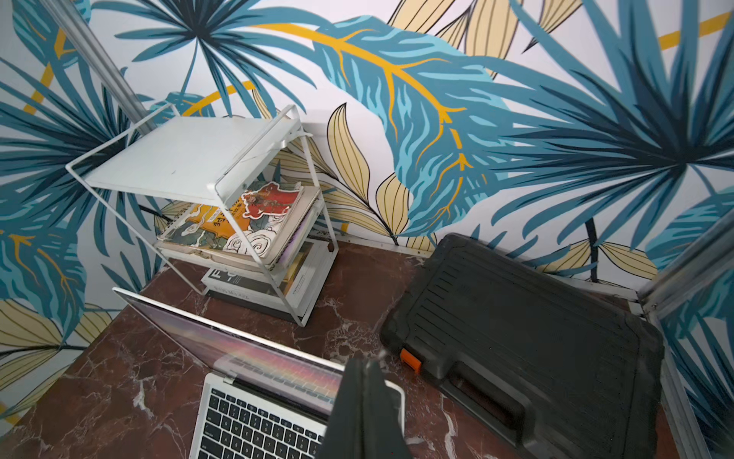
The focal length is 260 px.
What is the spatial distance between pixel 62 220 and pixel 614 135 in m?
1.068

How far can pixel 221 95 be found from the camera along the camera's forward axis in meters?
0.564

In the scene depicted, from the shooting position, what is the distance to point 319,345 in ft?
1.762

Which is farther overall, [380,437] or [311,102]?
[311,102]

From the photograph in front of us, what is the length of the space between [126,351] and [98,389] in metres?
0.073

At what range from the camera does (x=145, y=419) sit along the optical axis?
1.605ft

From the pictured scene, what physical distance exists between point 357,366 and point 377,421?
2.3cm

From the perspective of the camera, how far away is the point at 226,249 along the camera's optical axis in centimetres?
45.5

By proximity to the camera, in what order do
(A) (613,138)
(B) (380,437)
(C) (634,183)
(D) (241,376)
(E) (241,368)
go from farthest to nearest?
(C) (634,183) → (A) (613,138) → (D) (241,376) → (E) (241,368) → (B) (380,437)

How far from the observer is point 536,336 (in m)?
0.421

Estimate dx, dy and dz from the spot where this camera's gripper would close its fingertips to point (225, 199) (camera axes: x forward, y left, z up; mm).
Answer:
(224, 168, 80)

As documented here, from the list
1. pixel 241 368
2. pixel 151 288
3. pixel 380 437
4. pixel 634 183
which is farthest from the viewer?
pixel 151 288

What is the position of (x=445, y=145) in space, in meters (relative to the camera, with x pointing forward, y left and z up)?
(0.475, -0.156, 0.138)

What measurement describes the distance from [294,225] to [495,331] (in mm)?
388

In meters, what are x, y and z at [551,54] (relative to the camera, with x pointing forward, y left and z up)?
(0.345, -0.255, 0.214)

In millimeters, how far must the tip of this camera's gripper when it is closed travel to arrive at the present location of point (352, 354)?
464

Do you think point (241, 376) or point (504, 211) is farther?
point (504, 211)

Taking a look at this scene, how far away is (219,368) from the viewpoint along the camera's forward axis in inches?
14.61

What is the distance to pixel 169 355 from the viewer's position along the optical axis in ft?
1.858

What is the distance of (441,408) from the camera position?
441 millimetres

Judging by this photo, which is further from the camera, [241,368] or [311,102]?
[311,102]

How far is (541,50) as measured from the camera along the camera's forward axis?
1.135 ft

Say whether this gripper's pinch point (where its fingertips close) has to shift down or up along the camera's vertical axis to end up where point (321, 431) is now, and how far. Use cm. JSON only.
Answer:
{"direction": "down", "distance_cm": 19.8}

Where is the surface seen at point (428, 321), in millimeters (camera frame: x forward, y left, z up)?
(462, -121, -160)

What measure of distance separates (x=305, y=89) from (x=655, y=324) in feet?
2.651

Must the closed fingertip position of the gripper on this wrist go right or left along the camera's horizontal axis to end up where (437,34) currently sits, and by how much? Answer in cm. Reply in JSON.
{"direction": "right", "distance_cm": 11.0}

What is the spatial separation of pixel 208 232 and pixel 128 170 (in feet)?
0.486
